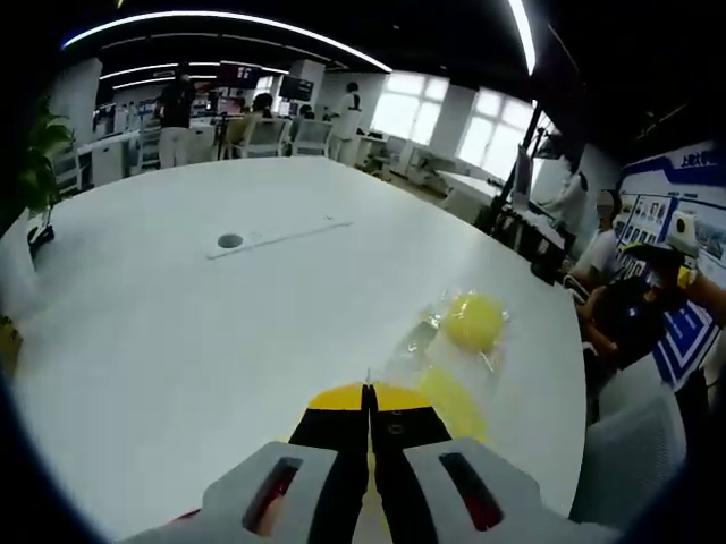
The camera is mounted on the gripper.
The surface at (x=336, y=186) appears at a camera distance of 68 centimeters.
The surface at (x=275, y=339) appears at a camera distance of 22 centimeters.
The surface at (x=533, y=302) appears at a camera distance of 43 centimeters.
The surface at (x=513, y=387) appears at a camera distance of 24 centimeters.
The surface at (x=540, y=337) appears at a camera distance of 34 centimeters.
